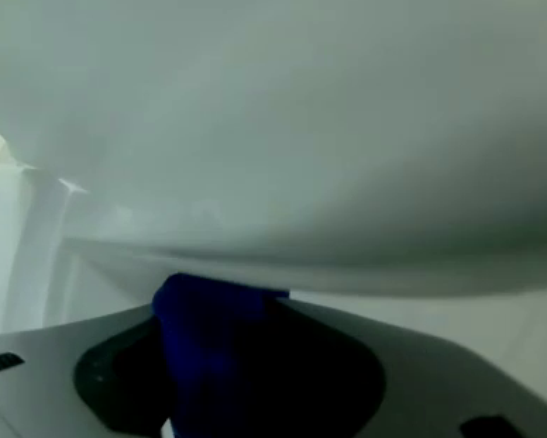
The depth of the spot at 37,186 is 6.7 centimetres.
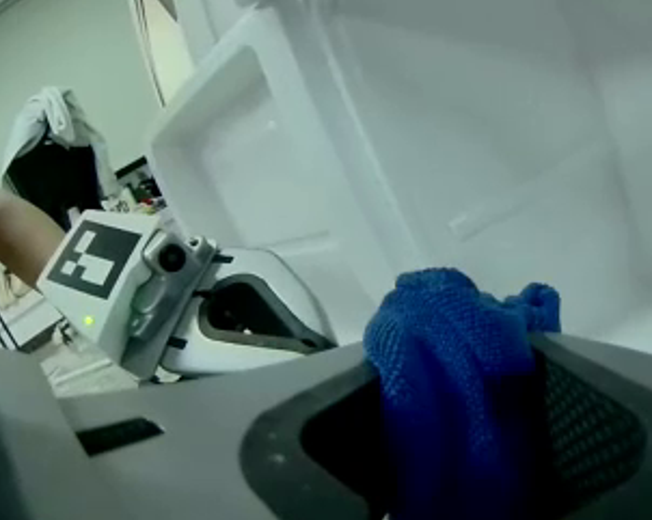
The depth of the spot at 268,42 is 18.3 centimetres.
